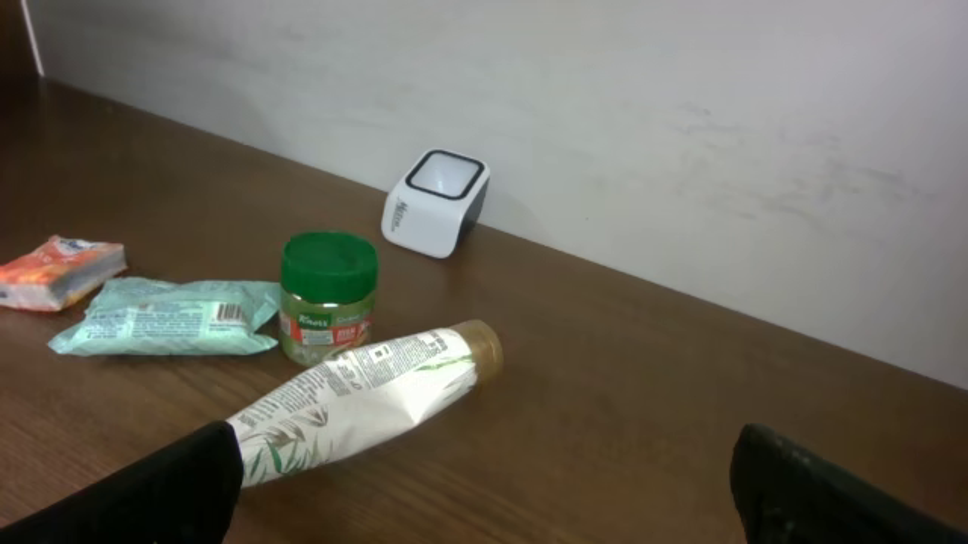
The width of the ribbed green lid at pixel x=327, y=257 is 62mm.
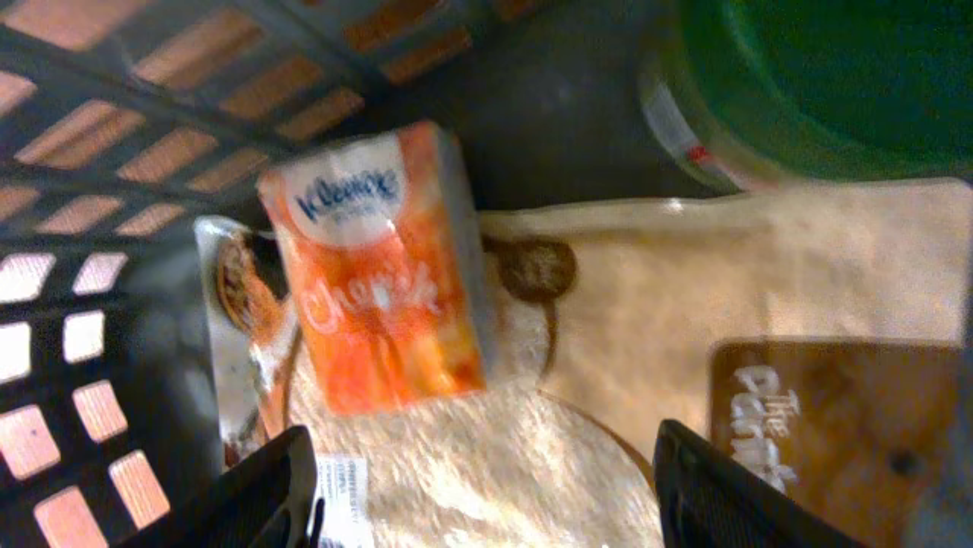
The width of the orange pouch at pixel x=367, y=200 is 54mm.
